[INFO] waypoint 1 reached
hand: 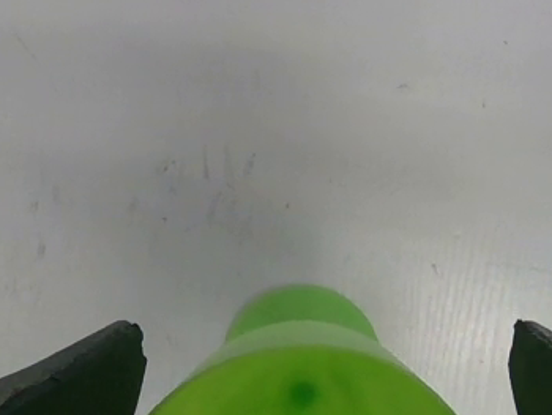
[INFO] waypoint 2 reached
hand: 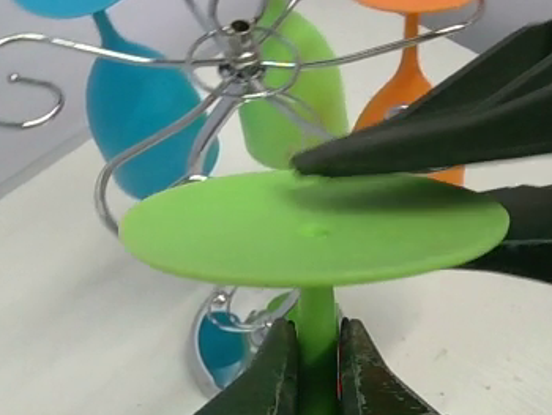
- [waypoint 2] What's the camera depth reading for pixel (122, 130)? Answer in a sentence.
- It's about 41.1 centimetres away.
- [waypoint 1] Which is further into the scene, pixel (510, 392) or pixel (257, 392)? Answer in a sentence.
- Pixel (510, 392) is the farther one.
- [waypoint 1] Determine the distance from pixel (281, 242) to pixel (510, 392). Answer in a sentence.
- My estimate is 13.1 centimetres.
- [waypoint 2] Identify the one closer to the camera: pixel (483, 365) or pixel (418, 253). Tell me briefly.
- Looks like pixel (418, 253).
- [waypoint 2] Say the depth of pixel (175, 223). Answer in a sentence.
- The camera is 12.5 centimetres from pixel (175, 223).
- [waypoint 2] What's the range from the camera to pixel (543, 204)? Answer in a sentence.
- It's about 13.5 centimetres away.
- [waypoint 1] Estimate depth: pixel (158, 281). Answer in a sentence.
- Pixel (158, 281) sits about 29.3 centimetres away.
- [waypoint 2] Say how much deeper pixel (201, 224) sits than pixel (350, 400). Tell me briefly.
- Just about 2.8 centimetres.
